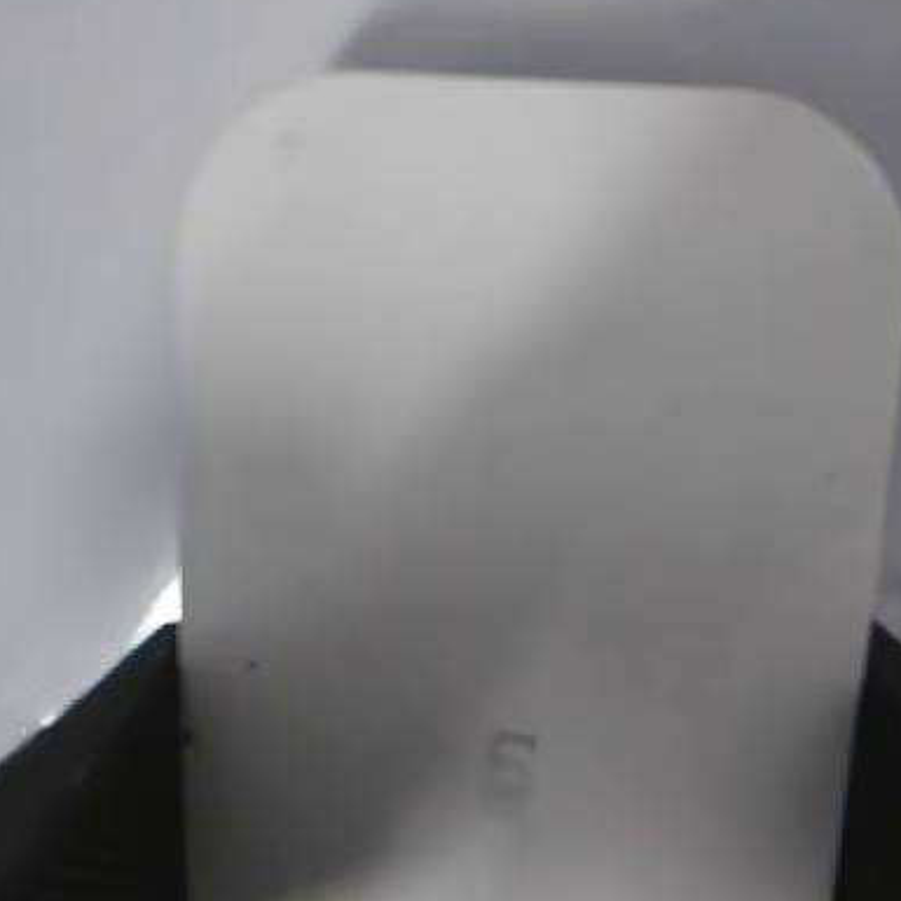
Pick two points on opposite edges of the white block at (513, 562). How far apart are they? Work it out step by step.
Physical size: about 6.0 cm
Endpoints: (183, 562), (878, 562)
Size in the image = 878 - 183 = 695 px
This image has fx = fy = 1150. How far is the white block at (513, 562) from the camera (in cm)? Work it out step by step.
Depth = focal length * physical size / size in the image = 1150 * 6.0 / 695 = 9.9 cm
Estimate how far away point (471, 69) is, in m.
0.128
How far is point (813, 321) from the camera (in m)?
0.094
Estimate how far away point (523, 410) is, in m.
0.096
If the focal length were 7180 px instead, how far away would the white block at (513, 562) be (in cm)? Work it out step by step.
Depth = focal length * physical size / size in the image = 7180 * 6.0 / 695 = 62.0 cm
